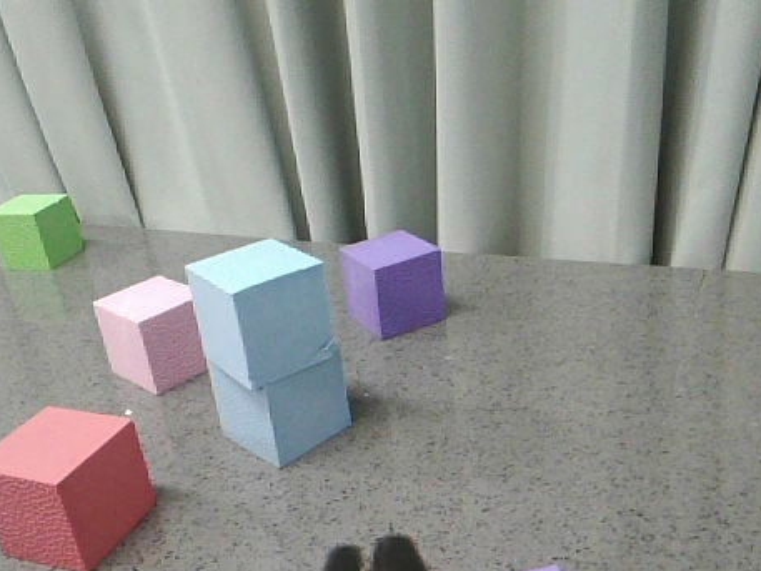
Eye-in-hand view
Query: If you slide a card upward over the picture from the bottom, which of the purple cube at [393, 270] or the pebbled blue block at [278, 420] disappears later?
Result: The purple cube.
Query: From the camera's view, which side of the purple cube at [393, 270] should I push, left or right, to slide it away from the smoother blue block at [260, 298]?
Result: Left.
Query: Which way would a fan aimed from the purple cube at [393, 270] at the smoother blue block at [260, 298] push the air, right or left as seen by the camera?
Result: Left.
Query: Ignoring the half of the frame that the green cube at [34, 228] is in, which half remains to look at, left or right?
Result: Right.
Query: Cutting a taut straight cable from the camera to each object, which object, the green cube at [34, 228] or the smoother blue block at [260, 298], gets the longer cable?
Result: The green cube.
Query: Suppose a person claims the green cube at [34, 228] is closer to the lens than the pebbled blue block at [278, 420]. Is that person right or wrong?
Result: Wrong.
